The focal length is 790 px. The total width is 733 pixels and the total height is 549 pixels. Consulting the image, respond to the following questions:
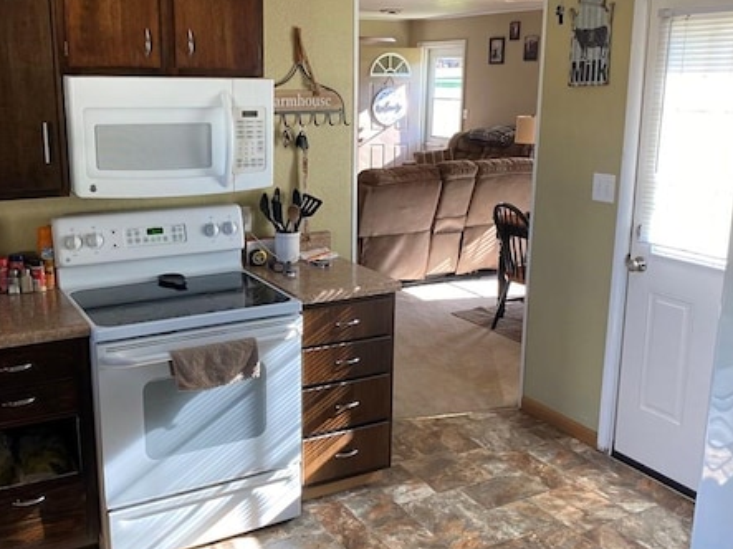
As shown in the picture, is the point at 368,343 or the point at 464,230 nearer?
the point at 368,343

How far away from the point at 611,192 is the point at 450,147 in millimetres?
6087

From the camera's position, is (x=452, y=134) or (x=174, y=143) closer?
(x=174, y=143)

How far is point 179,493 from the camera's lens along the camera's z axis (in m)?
2.65

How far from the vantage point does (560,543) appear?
2882 mm

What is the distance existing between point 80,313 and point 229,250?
28.4 inches

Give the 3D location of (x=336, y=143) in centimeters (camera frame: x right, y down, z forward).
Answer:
(-13, -58, 345)

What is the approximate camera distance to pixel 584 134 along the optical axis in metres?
3.50

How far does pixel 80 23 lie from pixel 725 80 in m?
2.27

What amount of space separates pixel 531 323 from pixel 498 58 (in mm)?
6094

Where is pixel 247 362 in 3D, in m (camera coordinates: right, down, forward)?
(-0.39, 0.29, 2.56)

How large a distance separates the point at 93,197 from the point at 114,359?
1.95 feet

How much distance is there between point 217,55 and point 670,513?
2424 mm

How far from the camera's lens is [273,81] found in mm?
3186

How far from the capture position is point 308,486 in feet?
10.1

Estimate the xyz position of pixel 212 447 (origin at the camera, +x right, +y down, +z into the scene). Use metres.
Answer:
(-0.53, 0.59, 2.66)

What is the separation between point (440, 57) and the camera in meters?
10.5

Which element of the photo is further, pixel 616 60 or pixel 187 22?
pixel 616 60

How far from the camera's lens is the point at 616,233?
3392mm

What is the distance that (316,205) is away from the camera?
3275 millimetres

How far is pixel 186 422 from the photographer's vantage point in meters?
2.60

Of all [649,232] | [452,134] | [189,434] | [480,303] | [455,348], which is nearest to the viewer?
[189,434]

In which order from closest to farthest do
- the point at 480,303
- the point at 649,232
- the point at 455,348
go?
the point at 649,232 < the point at 455,348 < the point at 480,303
